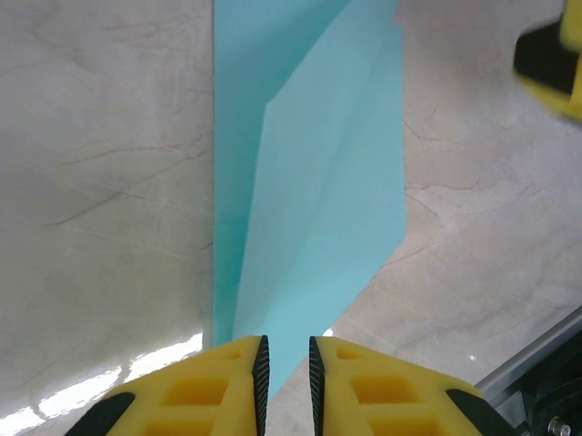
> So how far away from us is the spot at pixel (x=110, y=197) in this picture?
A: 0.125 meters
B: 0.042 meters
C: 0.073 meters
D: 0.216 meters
A: 0.125 meters
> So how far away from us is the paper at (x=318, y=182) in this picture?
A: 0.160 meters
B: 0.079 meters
A: 0.160 meters
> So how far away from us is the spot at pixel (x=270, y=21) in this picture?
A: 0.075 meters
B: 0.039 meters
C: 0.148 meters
C: 0.148 meters
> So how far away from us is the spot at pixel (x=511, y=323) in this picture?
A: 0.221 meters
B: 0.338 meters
A: 0.221 meters
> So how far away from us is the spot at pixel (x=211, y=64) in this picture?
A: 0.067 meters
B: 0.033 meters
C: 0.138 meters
C: 0.138 meters
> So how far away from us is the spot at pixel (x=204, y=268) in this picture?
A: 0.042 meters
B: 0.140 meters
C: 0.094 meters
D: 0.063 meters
B: 0.140 meters
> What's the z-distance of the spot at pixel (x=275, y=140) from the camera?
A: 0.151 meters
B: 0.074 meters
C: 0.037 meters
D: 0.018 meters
A: 0.151 meters
